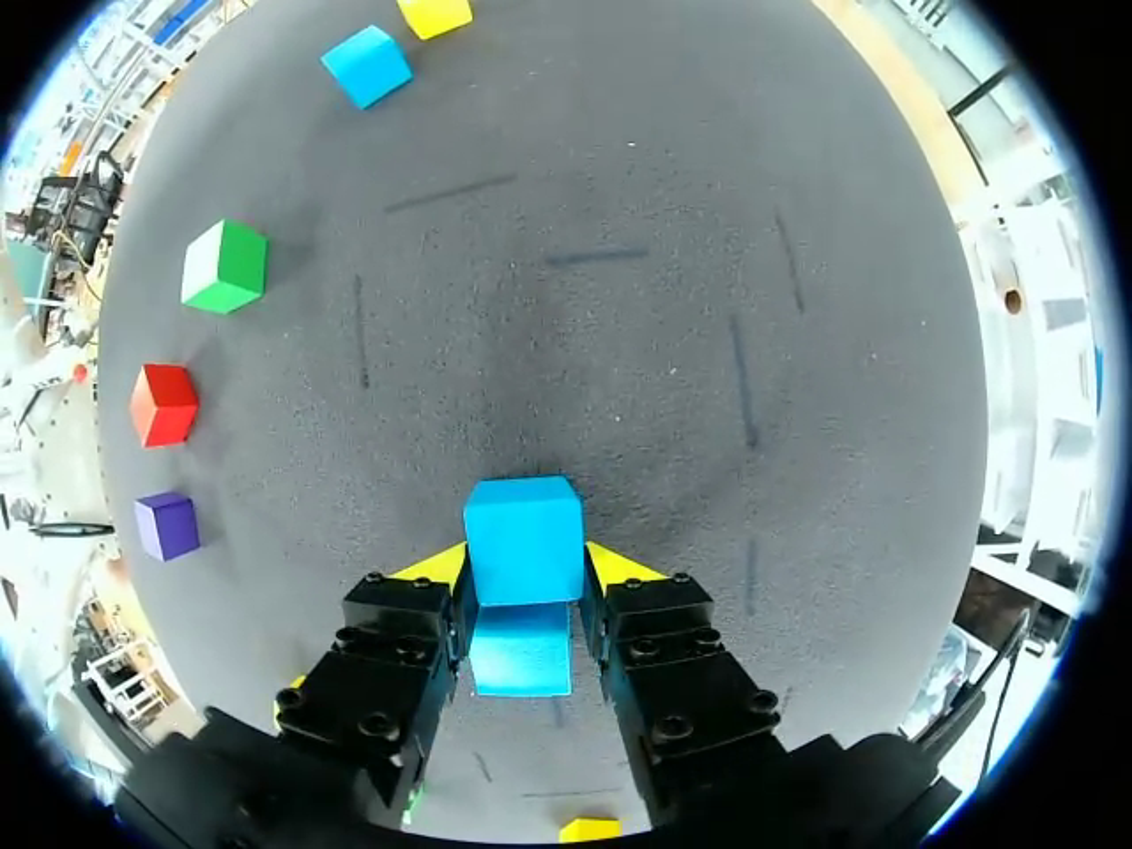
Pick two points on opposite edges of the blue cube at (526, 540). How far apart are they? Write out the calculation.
Actual size ≈ 2.8 cm
Edges: (469, 545), (582, 537)
Size in pixels = √((582 - 469)² + (545 - 537)²) = 113 px
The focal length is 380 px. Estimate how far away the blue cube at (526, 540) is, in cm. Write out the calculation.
Distance = focal length · actual size / size in pixels = 380 · 2.8 / 113 = 9.4 cm
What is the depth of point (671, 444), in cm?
11.5
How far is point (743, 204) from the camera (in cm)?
10.9
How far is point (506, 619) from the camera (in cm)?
9.4
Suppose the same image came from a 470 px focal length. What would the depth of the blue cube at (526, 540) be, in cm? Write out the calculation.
Distance = focal length · actual size / size in pixels = 470 · 2.8 / 113 = 11.6 cm
